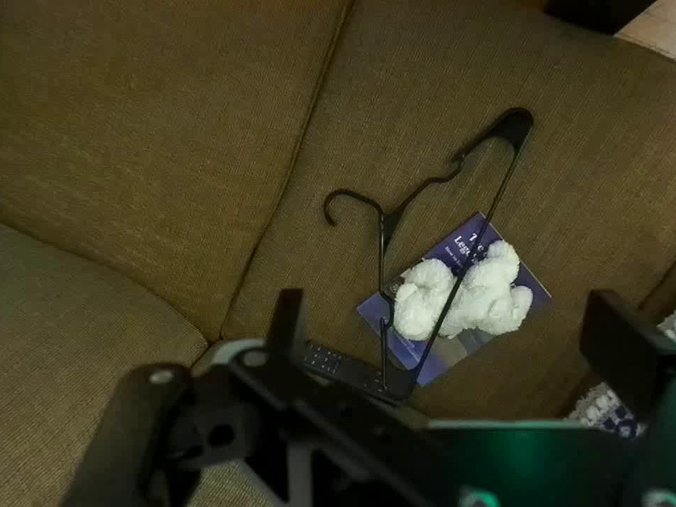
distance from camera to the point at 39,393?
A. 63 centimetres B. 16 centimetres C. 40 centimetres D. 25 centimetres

A.

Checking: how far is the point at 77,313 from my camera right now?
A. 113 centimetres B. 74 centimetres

B.

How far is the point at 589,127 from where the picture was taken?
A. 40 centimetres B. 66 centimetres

B.

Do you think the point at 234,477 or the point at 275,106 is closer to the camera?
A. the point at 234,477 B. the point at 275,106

A.

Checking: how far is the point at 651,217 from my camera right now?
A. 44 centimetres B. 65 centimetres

B.

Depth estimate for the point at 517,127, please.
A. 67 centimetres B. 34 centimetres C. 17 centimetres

A.

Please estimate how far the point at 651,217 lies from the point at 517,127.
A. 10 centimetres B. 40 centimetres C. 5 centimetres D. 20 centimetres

D.

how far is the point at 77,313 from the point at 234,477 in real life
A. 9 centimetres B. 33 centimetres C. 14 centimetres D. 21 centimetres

B.

